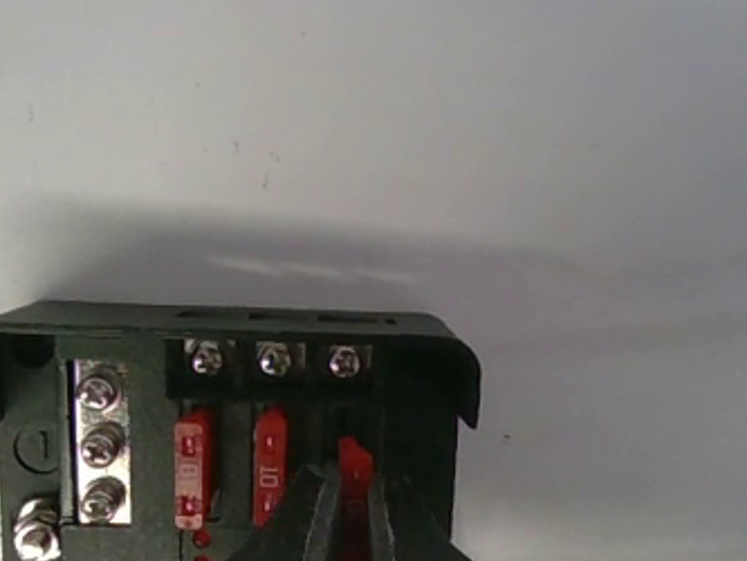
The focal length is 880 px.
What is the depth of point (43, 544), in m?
0.164
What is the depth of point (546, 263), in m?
0.176
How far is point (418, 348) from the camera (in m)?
0.163
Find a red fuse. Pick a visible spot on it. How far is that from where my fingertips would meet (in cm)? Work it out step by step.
Where the fingertips would meet: pixel (336, 489), depth ≈ 14.9 cm
Red fuse: pixel (196, 427), depth ≈ 15.7 cm
Forward = object depth − fingertip depth = 15.7 − 14.9 = 0.8 cm
Right of the fingertips ≈ -2.5 cm
Down from the fingertips ≈ -1.0 cm
Straight-line distance = √(forward² + right² + down²) = √(0.8² + (-2.5)² + (-1.0)²) = 2.8 cm
